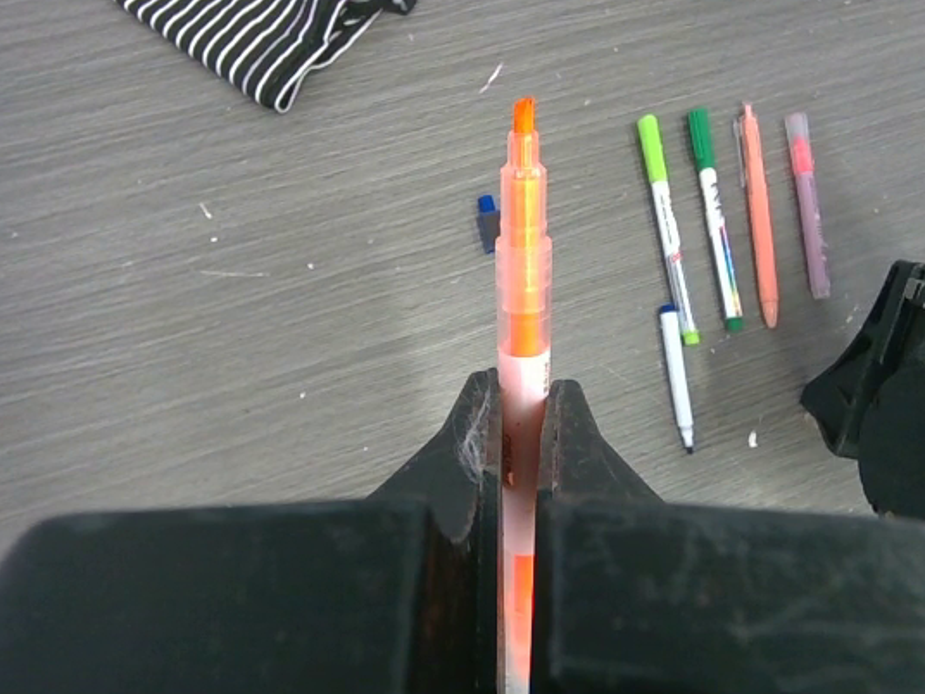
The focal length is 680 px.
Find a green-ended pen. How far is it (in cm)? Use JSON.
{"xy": [699, 116], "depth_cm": 41.9}
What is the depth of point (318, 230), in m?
0.39
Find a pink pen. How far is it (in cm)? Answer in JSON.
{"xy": [794, 123], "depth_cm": 43.1}
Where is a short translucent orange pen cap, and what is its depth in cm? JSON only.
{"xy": [522, 249], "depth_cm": 11.3}
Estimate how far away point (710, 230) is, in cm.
41.1
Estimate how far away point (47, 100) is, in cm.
38.1
